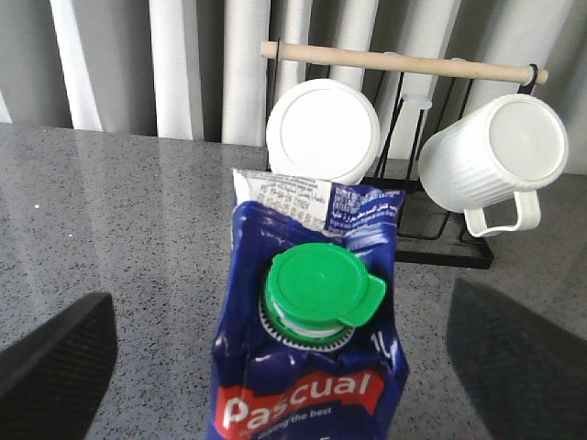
Distance (pixel (28,401), pixel (60,94)) (centimetres): 58.5
sensor-to-pixel (534,270) distance (centimetres): 44.2
farther one between pixel (60,128) and pixel (214,246): pixel (60,128)
measured distance pixel (120,71) to pixel (534,270) (centimetres): 49.8
est. distance pixel (60,128) to pixel (214,246) (centimetres): 29.2
nearer of pixel (28,401) and pixel (120,71): pixel (28,401)
distance from camera to pixel (60,94) (centimetres): 56.8
